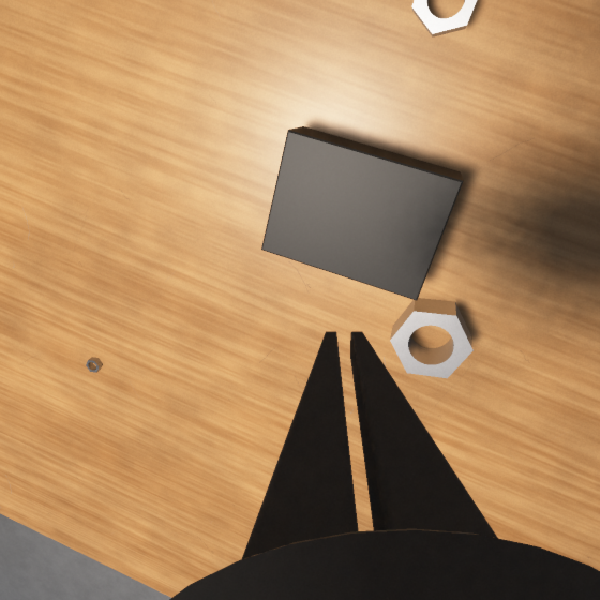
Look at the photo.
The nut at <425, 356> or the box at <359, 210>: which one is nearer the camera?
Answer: the box
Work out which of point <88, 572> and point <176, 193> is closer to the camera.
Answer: point <176, 193>
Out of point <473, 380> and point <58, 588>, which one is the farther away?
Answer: point <58, 588>
